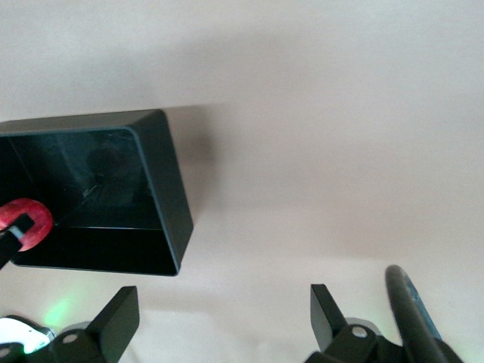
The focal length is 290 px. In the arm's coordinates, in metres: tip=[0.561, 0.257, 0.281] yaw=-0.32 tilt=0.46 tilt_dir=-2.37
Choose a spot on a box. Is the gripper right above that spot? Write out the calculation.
Box: pixel (162, 190)
Spot straight below the gripper: (278, 126)
Offset right in the picture ~ -0.137 m
Offset up in the picture ~ -0.063 m
Picture right, in the arm's axes = (cos(yaw), sin(yaw)) = (cos(-0.32), sin(-0.32)) = (0.949, -0.315)
Picture up, in the arm's axes = (-sin(yaw), cos(yaw)) = (0.315, 0.949)
Move = offset right * picture right + offset up * picture up = -0.137 * (0.949, -0.315) + (-0.063) * (0.315, 0.949) = (-0.150, -0.017) m
Goal = tip + move = (0.561, 0.257) + (-0.150, -0.017) = (0.411, 0.240) m
Distance to move = sqrt((-0.150)**2 + (-0.017)**2) = 0.151 m
Lined up (within 0.02 m)? 0.151 >= 0.02, so no
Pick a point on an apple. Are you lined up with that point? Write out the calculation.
Apple: pixel (44, 221)
Spot straight below the gripper: (278, 126)
Offset right in the picture ~ -0.370 m
Offset up in the picture ~ -0.156 m
Picture right, in the arm's axes = (cos(yaw), sin(yaw)) = (cos(-0.32), sin(-0.32)) = (0.949, -0.315)
Picture up, in the arm's axes = (-sin(yaw), cos(yaw)) = (0.315, 0.949)
Move = offset right * picture right + offset up * picture up = -0.370 * (0.949, -0.315) + (-0.156) * (0.315, 0.949) = (-0.400, -0.031) m
Goal = tip + move = (0.561, 0.257) + (-0.400, -0.031) = (0.161, 0.226) m
Distance to move = sqrt((-0.400)**2 + (-0.031)**2) = 0.401 m
Lined up (within 0.02 m)? 0.401 >= 0.02, so no
